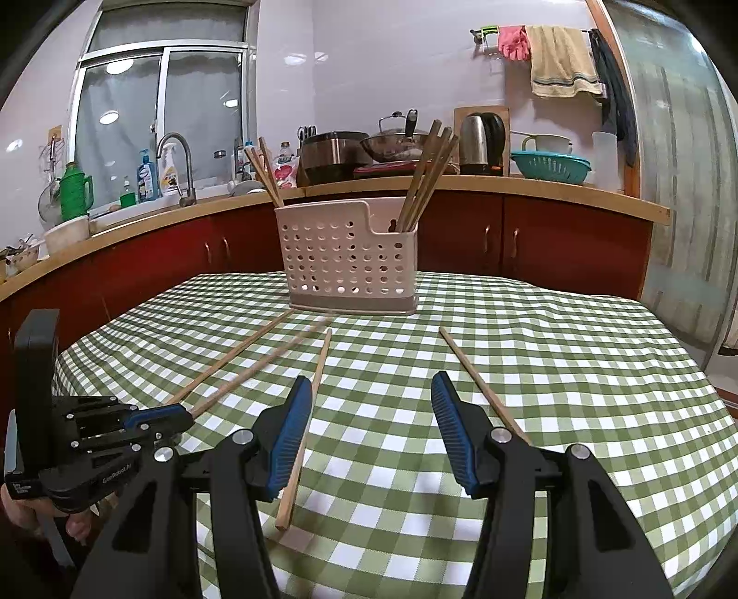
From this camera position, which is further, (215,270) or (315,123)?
(315,123)

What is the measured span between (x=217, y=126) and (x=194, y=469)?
1.83m

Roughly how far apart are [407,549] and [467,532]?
0.03 metres

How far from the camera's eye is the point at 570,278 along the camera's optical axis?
1.742 ft

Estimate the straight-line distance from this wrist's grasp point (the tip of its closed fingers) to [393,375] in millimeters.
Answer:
128

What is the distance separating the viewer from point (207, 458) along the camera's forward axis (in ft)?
0.23

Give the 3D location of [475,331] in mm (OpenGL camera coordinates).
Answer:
(121, -24, -314)

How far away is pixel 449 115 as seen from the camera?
1.03m

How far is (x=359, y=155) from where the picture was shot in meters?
1.07

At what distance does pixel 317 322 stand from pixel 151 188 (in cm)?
124.8

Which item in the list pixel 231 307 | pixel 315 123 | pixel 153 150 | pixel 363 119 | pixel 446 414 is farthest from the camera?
pixel 315 123

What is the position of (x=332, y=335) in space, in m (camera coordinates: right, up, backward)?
(-0.045, -0.028, -0.326)

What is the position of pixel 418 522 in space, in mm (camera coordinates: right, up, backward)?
(26, -117, -124)

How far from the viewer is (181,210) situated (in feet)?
2.13

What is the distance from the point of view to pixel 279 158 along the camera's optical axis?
3.906 ft

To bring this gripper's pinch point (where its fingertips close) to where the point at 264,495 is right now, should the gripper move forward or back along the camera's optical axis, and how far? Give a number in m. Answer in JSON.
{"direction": "back", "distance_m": 0.067}

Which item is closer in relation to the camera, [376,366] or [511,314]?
[376,366]

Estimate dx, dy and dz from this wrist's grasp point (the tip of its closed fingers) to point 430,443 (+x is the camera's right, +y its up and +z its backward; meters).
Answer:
(0.039, -0.053, -0.045)

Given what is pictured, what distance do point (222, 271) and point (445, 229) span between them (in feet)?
2.26

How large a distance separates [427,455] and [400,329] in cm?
17.9

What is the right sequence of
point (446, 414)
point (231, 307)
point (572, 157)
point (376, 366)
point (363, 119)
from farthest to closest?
point (363, 119) > point (572, 157) > point (231, 307) > point (376, 366) > point (446, 414)

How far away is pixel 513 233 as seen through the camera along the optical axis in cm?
59.0

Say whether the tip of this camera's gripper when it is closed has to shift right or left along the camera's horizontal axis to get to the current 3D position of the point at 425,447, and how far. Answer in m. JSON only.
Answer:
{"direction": "right", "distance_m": 0.036}

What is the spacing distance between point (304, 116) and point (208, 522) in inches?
76.01

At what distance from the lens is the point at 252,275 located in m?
0.59

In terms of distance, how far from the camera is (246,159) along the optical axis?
118.4cm

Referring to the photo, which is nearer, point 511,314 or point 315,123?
point 511,314
